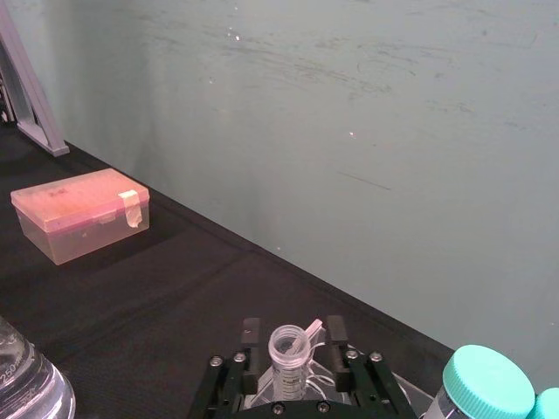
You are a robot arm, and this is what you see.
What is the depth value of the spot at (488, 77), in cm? approx. 51cm
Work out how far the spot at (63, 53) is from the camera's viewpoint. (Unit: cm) approx. 117cm
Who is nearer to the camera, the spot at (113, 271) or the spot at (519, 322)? the spot at (113, 271)
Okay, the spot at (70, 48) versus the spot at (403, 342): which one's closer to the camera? the spot at (403, 342)
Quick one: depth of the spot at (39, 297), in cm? approx. 31cm
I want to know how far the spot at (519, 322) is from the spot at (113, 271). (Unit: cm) approx. 68cm
